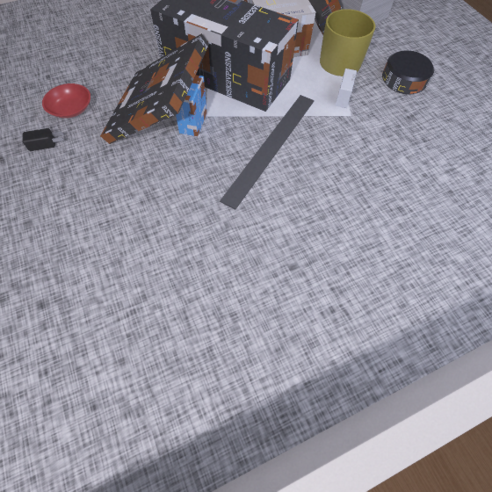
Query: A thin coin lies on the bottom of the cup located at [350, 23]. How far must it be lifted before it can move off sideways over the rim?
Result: Approx. 7 centimetres
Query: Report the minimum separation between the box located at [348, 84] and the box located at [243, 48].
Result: Approx. 9 centimetres
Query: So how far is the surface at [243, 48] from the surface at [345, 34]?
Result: Approx. 26 centimetres
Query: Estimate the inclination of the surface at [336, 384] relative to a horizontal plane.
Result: Approx. 0 degrees
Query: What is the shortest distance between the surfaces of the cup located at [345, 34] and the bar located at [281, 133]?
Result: Approx. 9 centimetres
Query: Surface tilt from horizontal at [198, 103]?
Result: Approx. 90 degrees
